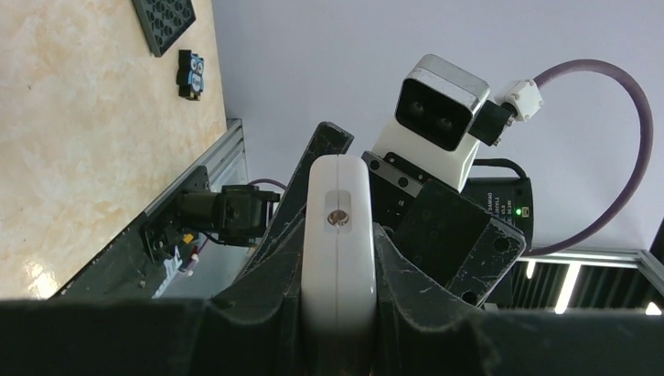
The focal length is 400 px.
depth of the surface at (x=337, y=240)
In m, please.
~0.096 m
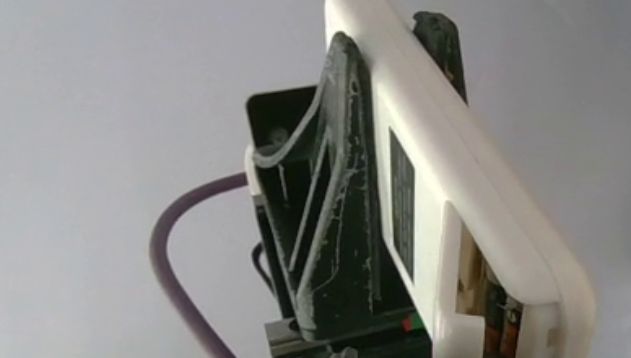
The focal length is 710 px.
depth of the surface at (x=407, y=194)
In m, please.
~0.155 m
